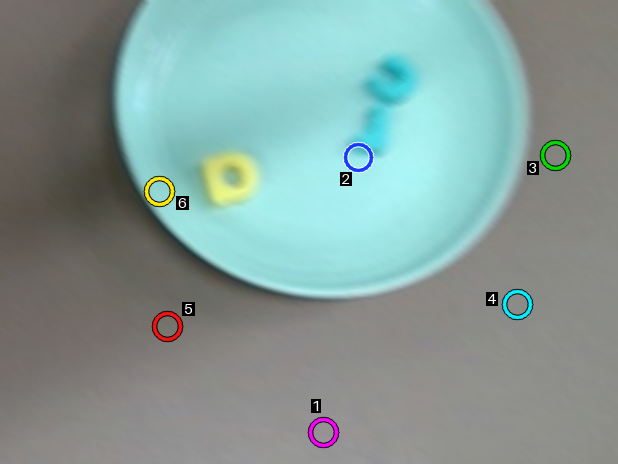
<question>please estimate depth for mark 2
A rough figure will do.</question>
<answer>17in</answer>
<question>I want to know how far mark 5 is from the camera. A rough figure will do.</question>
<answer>16in</answer>
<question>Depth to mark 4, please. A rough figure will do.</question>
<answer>17in</answer>
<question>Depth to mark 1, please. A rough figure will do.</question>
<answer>16in</answer>
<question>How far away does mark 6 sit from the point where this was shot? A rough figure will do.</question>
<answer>15in</answer>
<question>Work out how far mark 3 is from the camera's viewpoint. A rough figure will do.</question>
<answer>18in</answer>
